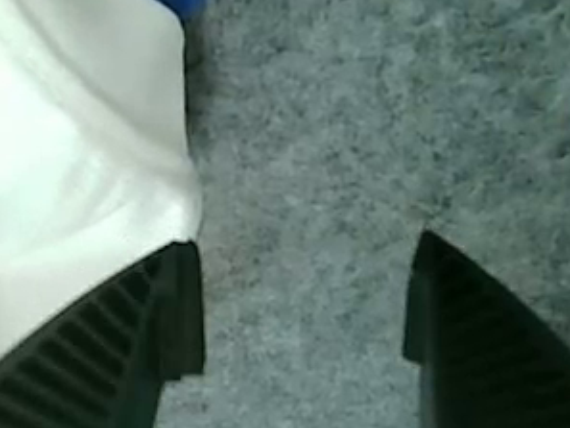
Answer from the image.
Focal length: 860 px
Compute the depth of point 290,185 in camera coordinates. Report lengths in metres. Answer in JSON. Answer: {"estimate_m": 0.181}
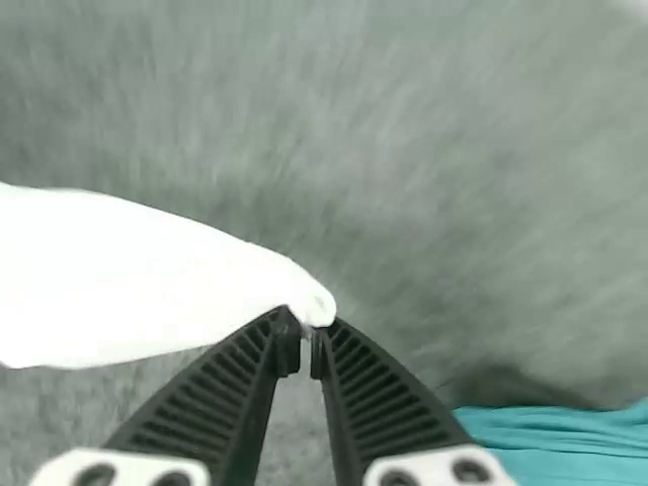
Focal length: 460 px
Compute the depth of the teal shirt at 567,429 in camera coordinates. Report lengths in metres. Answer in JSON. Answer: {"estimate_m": 0.224}
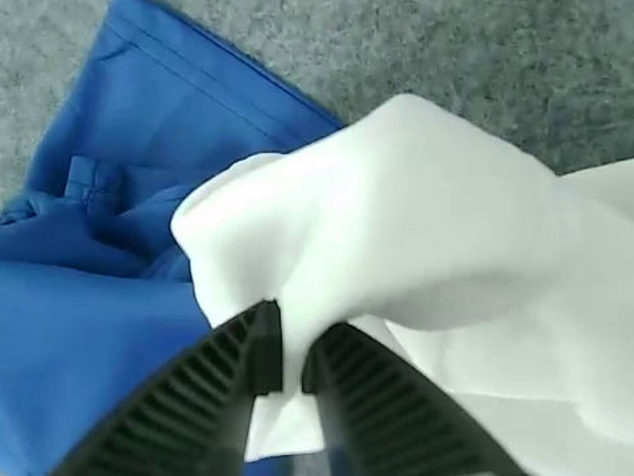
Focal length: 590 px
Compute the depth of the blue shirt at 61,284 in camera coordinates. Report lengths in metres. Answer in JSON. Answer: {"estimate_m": 0.163}
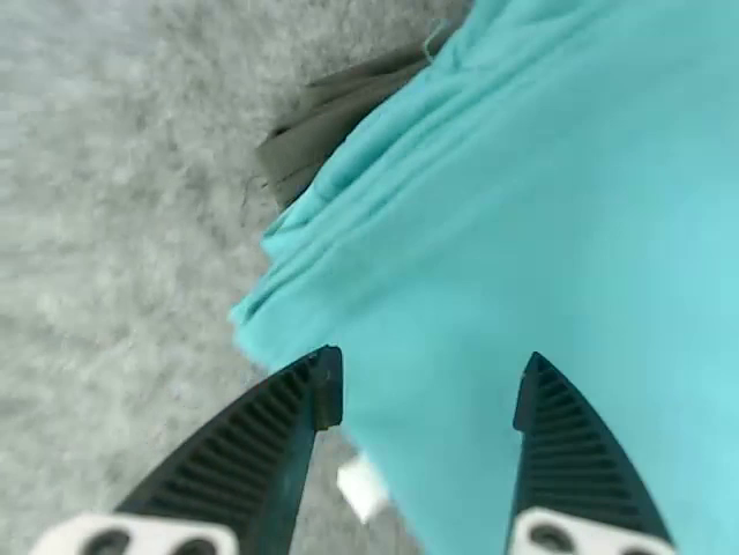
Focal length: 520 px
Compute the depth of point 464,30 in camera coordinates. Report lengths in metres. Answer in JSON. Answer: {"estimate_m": 0.150}
